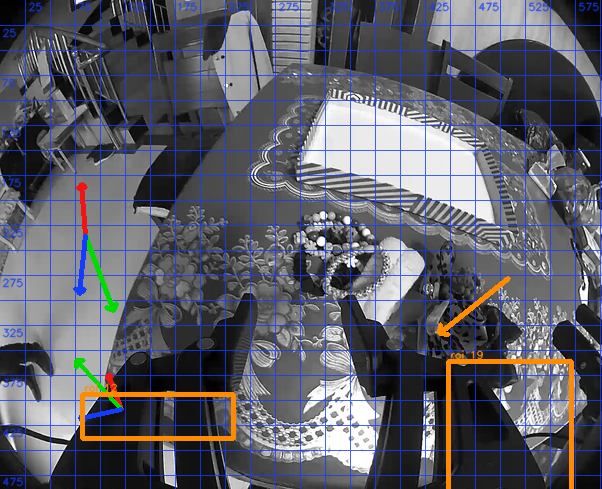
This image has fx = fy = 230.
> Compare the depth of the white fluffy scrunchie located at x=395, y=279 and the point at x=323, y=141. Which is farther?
The point at x=323, y=141
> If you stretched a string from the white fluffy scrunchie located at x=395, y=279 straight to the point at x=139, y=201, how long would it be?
82.6 cm
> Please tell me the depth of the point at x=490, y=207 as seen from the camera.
28.1 cm
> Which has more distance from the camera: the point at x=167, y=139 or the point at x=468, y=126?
The point at x=167, y=139
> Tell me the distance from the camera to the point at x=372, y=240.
24.6 cm
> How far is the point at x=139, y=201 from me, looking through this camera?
66.8 cm
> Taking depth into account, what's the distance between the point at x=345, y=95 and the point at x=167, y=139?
173.3 cm
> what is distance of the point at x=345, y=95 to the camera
35.3 cm
